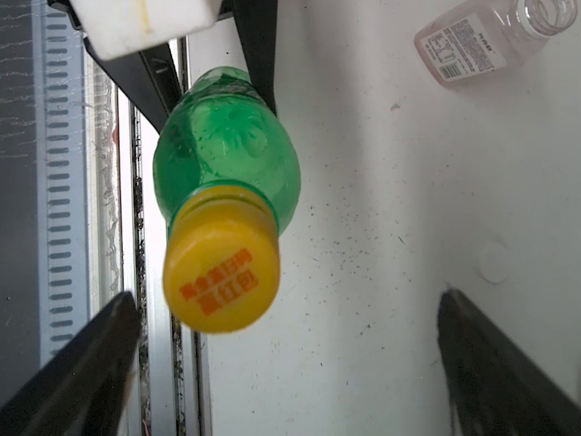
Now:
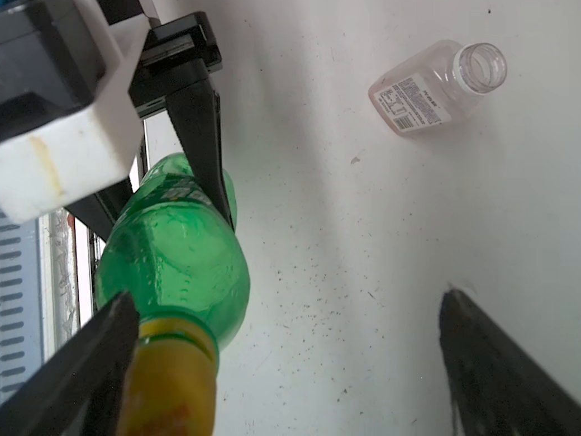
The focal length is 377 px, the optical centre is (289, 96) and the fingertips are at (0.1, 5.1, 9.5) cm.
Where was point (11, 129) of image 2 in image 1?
out of view
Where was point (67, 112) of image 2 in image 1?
out of view
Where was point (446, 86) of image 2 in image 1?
[506, 29]
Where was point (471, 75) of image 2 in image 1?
[537, 15]
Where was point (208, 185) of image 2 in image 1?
[262, 87]
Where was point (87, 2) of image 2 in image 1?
out of view
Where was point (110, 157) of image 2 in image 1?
out of view
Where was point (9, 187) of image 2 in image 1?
[100, 15]
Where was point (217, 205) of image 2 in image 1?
[270, 106]
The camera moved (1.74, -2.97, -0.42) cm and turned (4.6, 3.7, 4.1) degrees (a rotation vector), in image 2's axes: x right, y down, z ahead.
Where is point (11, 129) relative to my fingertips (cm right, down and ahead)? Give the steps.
Match in image 1: out of view, so can't triangulate
Depth: about 8.7 cm
Right of the camera = (x - centre x) * depth / focal length = (11 - 289) * 8.7 / 377 = -6.4 cm
Down from the camera = (y - centre y) * depth / focal length = (129 - 96) * 8.7 / 377 = 0.8 cm
From the fingertips = (right, down, depth) - fingertips = (-6.4, 0.8, 8.7) - (0.1, 5.1, 9.5) = (-6.5, -4.3, -0.8) cm
Between the fingers? no
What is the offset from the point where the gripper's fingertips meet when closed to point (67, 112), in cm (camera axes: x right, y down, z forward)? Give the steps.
Match in image 1: out of view, so can't triangulate
Depth: about 8.9 cm
Right of the camera = (x - centre x) * depth / focal length = (67 - 289) * 8.9 / 377 = -5.2 cm
Down from the camera = (y - centre y) * depth / focal length = (112 - 96) * 8.9 / 377 = 0.4 cm
From the fingertips = (right, down, depth) - fingertips = (-5.2, 0.4, 8.9) - (0.1, 5.1, 9.5) = (-5.3, -4.7, -0.6) cm
Between the fingers? no
